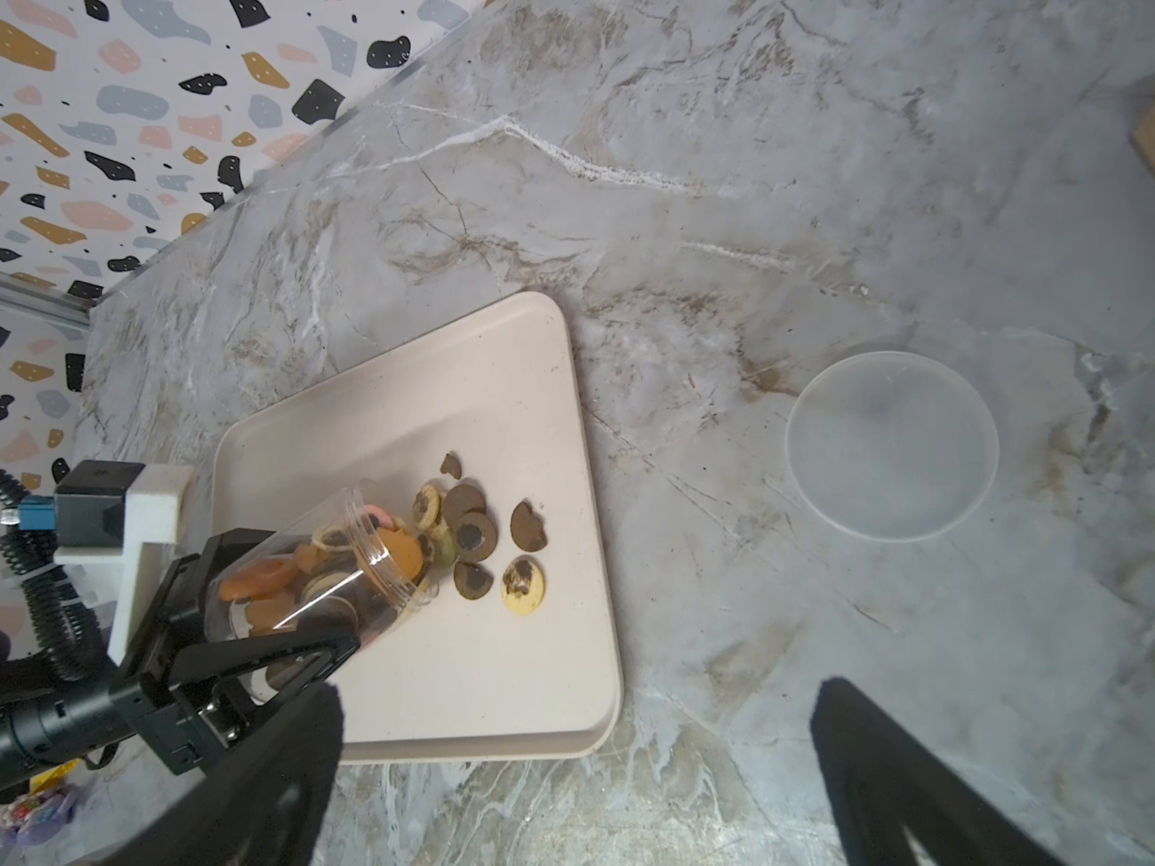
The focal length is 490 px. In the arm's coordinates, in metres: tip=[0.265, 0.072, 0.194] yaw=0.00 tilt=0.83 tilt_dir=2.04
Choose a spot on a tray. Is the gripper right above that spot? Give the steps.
Tray: at (486, 683)
Where the gripper would land: (737, 621)
Offset right in the image ≈ -0.155 m
Offset up in the image ≈ -0.042 m
Image right, in the arm's axes = (cos(yaw), sin(yaw)) = (cos(0.00), sin(0.00)) = (1.000, 0.000)
Image up, in the arm's axes = (-sin(yaw), cos(yaw)) = (0.000, 1.000)
Move = offset right × image right + offset up × image up = -0.155 × (1.000, 0.000) + (-0.042) × (0.000, 1.000) = (-0.155, -0.042) m
Goal = tip + move = (0.265, 0.072) + (-0.155, -0.042) = (0.110, 0.030) m
Length of the move = √((-0.155)² + (-0.042)²) = 0.161 m
Lined up (within 0.02 m)? 0.161 ≥ 0.02, so no
